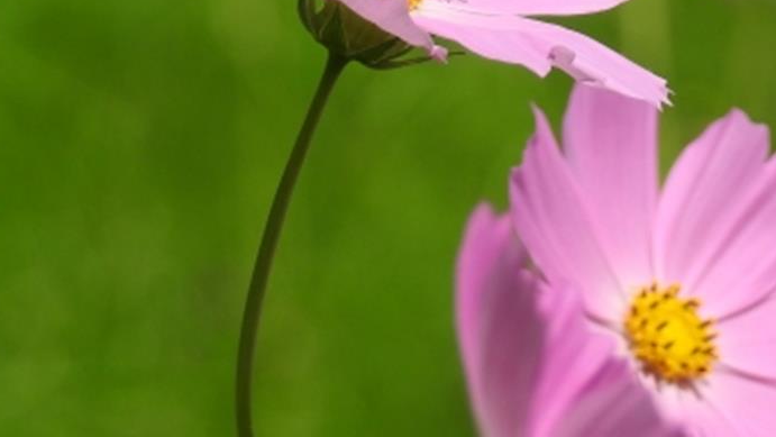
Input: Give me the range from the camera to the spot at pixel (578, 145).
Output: around 321 millimeters
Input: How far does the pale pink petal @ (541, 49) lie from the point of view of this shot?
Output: around 313 millimeters
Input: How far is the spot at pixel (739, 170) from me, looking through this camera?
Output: around 338 millimeters
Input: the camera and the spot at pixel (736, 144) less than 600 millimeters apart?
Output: yes
